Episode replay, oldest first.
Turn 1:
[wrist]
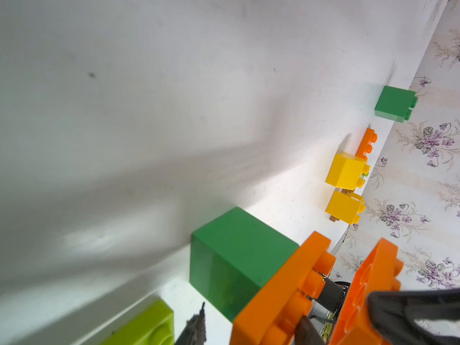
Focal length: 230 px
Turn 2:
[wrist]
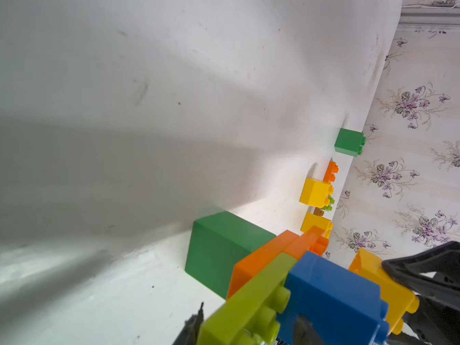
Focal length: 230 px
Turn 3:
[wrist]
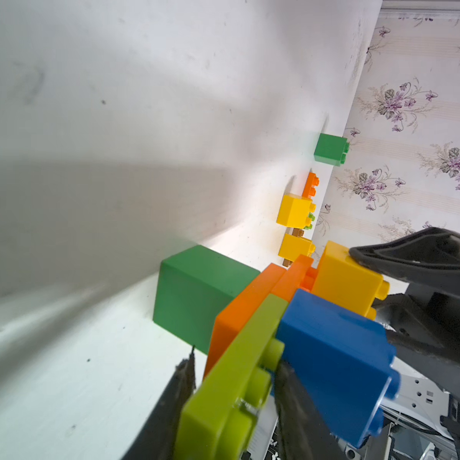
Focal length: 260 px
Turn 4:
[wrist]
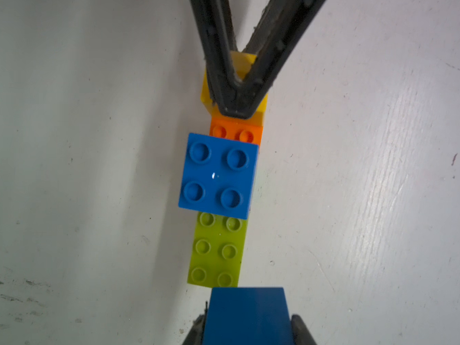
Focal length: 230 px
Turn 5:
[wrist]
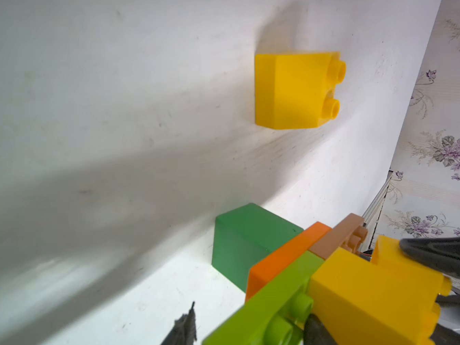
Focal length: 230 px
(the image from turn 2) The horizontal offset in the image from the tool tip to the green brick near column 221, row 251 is 16 mm to the left.
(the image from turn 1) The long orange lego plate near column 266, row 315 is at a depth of 77 mm.
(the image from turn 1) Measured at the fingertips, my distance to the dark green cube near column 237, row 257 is 27 mm.
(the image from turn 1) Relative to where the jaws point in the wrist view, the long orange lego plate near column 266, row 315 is 20 mm up.
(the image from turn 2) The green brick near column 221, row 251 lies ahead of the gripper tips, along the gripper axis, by 36 mm.
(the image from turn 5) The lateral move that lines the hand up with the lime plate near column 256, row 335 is 2 mm to the right.
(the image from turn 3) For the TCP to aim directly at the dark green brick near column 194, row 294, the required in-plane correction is 18 mm to the left and 11 mm up.
